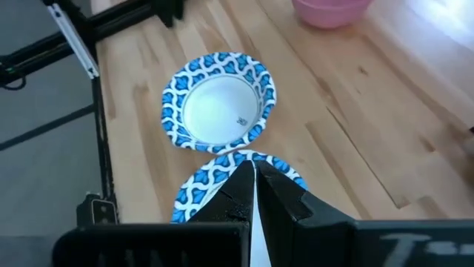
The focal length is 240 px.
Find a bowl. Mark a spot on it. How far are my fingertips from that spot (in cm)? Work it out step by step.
Where the fingertips would meet: pixel (259, 174), depth ≈ 10.9 cm
Bowl: pixel (219, 99), depth ≈ 41.9 cm
Ahead = object depth - fingertip depth = 41.9 - 10.9 = 31.0 cm
Right of the fingertips ≈ -3.9 cm
Down from the fingertips ≈ -7.7 cm
Total distance = sqrt(ahead^2 + right^2 + down^2) = sqrt(31.0^2 + (-3.9)^2 + (-7.7)^2) = 32.2 cm
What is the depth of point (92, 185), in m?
1.364
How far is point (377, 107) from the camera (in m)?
0.357
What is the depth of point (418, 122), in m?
0.335
